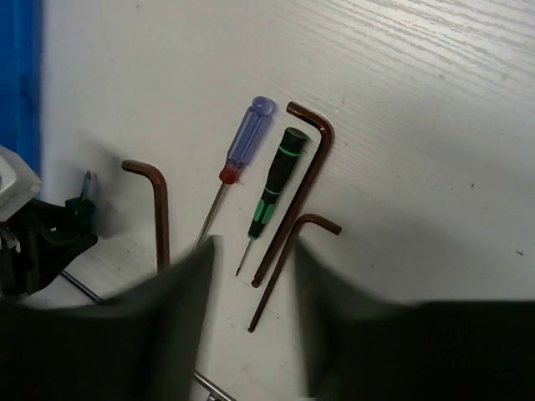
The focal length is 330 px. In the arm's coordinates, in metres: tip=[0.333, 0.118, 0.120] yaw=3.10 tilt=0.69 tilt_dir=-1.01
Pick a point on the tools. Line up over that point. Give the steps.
Tools: at (267, 192)
Where the gripper would land: (321, 185)
Error right in the image ≈ -0.037 m
Error up in the image ≈ -0.008 m
Image right, in the arm's axes = (cos(yaw), sin(yaw)) = (cos(3.10), sin(3.10)) = (-0.999, 0.042)
Image up, in the arm's axes = (-sin(yaw), cos(yaw)) = (-0.042, -0.999)
Move = error right × image right + error up × image up = -0.037 × (-0.999, 0.042) + (-0.008) × (-0.042, -0.999) = (0.037, 0.006) m
New position = tip + move = (0.333, 0.118) + (0.037, 0.006) = (0.370, 0.124) m
Distance to move = √(0.037² + 0.006²) = 0.037 m
Already lined up (within 0.02 m)? 0.037 ≥ 0.02, so no
